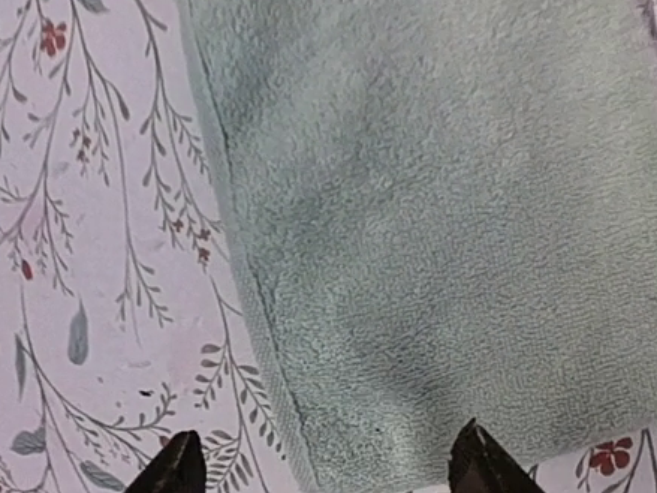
Up or down in my own frame, to aim at the green towel at column 457, row 177?
[A] up
[B] down
=> [A] up
How far is the green towel at column 457, row 177 displaced sideways from the gripper fingers?
[A] left: 3.8cm
[B] right: 3.8cm
=> [B] right: 3.8cm
How far forward until the jaws are level with the green towel at column 457, row 177?
[A] 4.2cm
[B] 6.8cm
=> [B] 6.8cm
